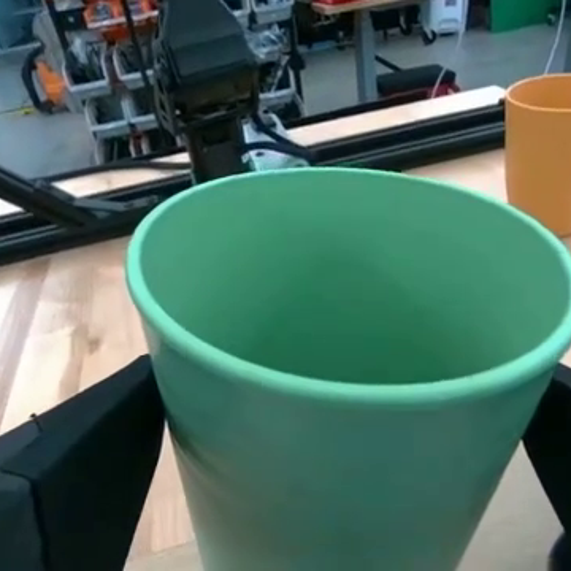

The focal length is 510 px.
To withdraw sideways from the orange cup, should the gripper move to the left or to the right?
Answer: Left.
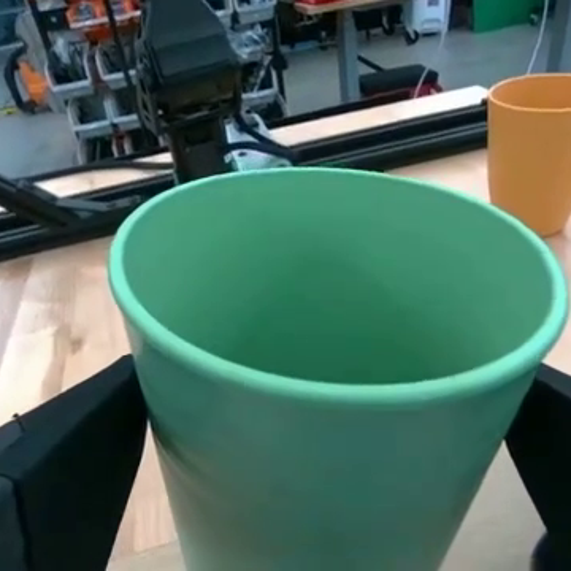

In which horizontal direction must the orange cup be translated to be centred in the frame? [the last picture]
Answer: Left.
